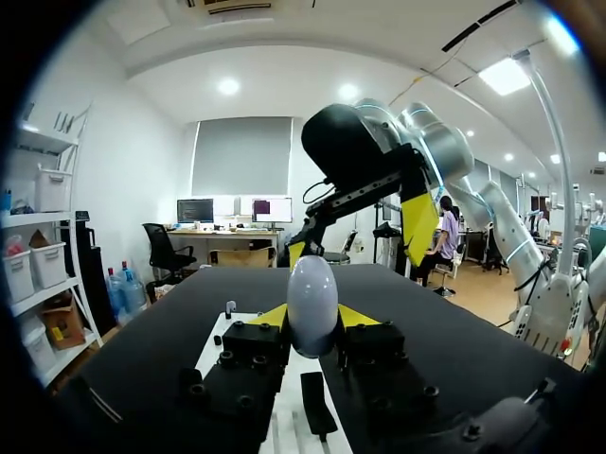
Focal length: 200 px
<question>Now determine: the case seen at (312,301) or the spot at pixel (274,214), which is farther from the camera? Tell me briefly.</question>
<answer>The spot at pixel (274,214) is farther.</answer>
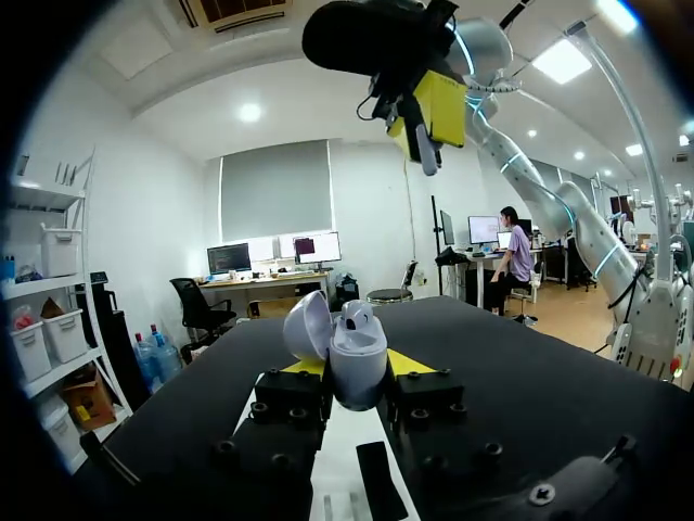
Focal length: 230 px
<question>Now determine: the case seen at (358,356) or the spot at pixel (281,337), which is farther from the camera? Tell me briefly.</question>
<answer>The spot at pixel (281,337) is farther.</answer>
